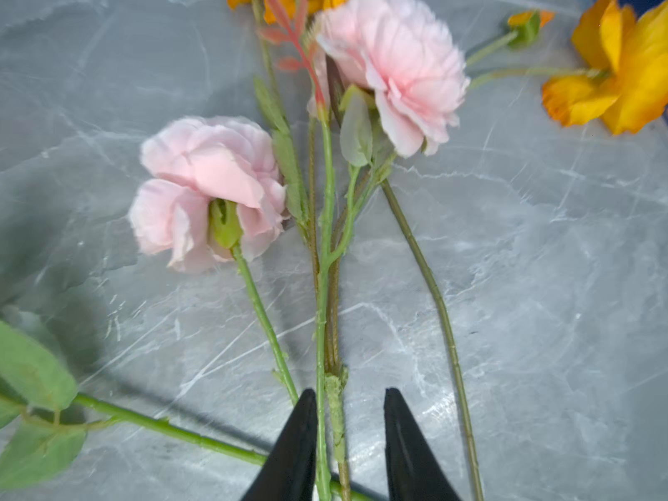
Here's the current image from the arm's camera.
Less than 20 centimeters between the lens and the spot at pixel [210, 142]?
yes
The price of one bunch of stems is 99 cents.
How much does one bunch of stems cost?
99 cents
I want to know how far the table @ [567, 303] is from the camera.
15.7 centimeters
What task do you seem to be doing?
Picking up or arranging flowers
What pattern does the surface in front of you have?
It has a marble-like pattern with pale veins running across it.
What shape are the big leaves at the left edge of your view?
They are broad ovals with smooth edges.
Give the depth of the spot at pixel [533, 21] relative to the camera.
15.4 centimeters
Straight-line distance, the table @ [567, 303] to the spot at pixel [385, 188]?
12.3 centimeters
